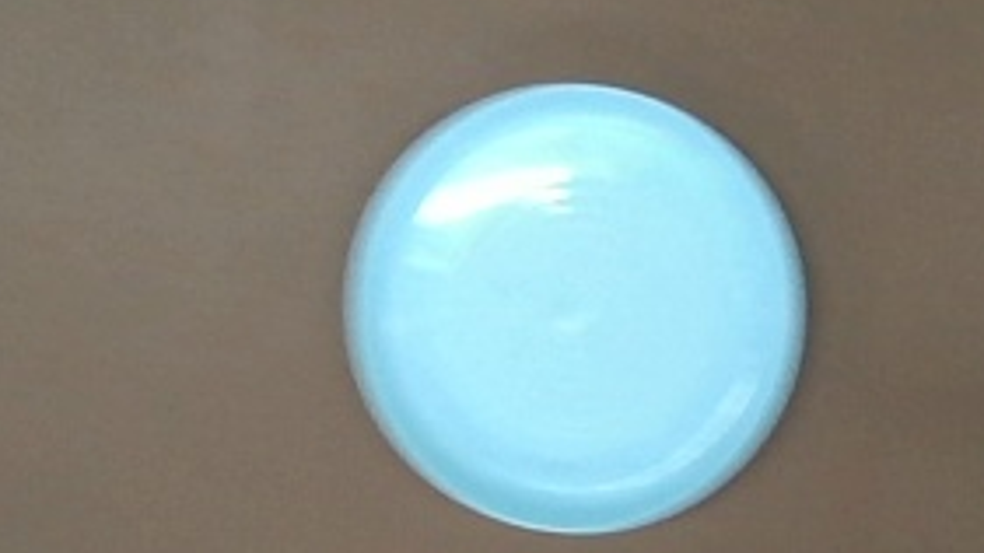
> Tell me how far into the scene the blue plate sits, measured from the camera.
A) 19.8 cm
B) 28.2 cm
C) 40.4 cm
D) 57.7 cm
D)
> How wide must the gripper open to fit around the blue plate?
A) 10.7 cm
B) 19.4 cm
B)
